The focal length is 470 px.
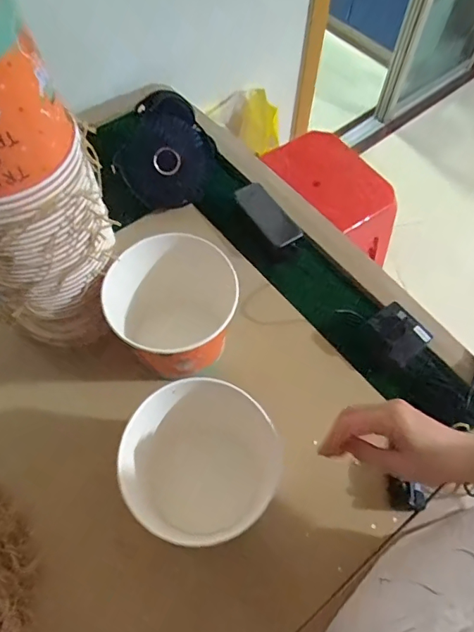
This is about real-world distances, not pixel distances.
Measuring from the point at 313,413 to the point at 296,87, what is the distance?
1362 mm

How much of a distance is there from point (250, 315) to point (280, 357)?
0.080 metres

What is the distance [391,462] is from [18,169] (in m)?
0.412

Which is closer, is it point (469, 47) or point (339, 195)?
point (339, 195)

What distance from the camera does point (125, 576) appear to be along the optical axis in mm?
552

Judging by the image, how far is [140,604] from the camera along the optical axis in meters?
0.539

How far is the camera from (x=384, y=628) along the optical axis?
0.311m

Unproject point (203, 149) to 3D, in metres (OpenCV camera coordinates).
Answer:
(-0.053, -0.270, 0.771)

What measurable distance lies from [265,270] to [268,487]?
336 mm

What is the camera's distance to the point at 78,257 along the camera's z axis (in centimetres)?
53.0

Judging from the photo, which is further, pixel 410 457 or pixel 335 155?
pixel 335 155

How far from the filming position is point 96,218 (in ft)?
1.693

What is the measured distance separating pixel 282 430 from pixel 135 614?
0.912ft

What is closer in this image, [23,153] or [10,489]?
[23,153]

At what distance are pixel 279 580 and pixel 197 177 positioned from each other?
0.593 metres

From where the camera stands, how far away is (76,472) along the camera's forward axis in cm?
58.6

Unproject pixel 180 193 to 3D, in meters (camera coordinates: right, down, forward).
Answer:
(-0.092, -0.201, 0.776)

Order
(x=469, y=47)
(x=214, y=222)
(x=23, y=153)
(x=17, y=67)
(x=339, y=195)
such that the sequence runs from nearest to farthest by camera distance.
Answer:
(x=17, y=67)
(x=23, y=153)
(x=214, y=222)
(x=339, y=195)
(x=469, y=47)

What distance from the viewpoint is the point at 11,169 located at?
408 millimetres

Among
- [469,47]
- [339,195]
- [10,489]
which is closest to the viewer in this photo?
[10,489]

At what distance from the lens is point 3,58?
0.357m

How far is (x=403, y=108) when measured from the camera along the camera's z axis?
204.5cm

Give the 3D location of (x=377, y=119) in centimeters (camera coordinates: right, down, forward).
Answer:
(61.9, -86.3, 208.5)
